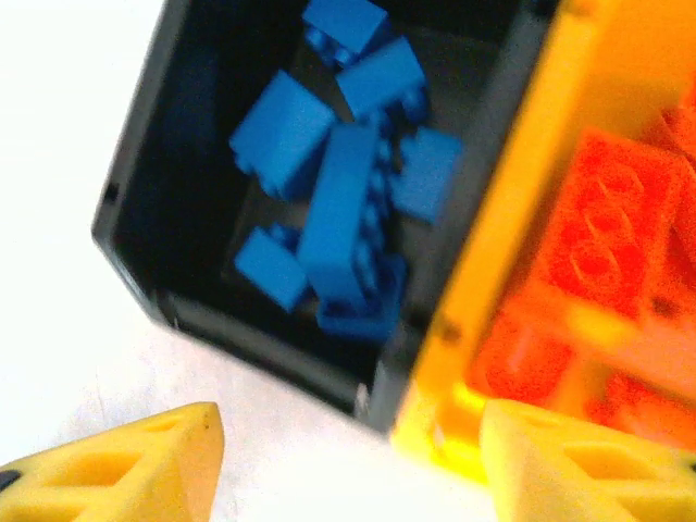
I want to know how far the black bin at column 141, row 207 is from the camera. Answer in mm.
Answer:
157 millimetres
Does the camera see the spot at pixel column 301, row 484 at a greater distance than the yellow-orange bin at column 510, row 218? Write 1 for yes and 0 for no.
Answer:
1
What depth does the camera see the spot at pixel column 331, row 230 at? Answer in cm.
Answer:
15.2 centimetres
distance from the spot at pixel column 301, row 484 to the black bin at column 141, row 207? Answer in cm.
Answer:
15.2 centimetres
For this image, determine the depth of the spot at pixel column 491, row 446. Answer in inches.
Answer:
3.4 inches
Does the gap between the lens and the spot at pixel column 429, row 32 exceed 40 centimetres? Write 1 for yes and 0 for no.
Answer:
0
